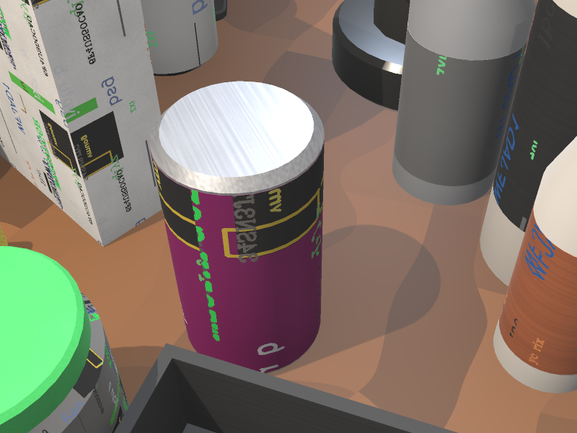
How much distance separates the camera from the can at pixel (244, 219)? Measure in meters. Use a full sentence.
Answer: The can at pixel (244, 219) sits 0.259 metres from the camera.
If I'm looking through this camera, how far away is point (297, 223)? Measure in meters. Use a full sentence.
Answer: The scene depth at point (297, 223) is 0.273 metres.
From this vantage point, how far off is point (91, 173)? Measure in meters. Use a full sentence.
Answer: Point (91, 173) sits 0.361 metres from the camera.
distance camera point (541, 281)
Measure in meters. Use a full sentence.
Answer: Point (541, 281) is at a depth of 0.287 metres.
